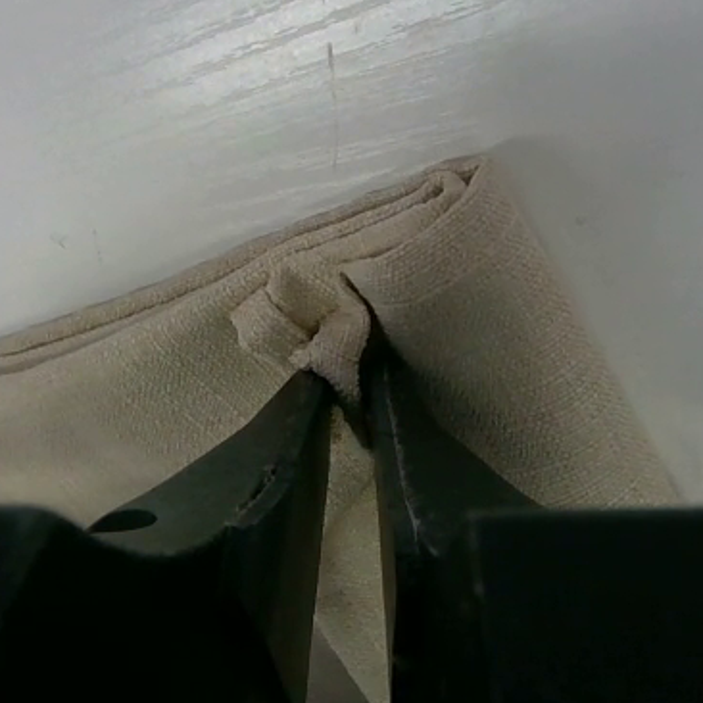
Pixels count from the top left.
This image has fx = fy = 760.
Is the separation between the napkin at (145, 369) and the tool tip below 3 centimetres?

No.

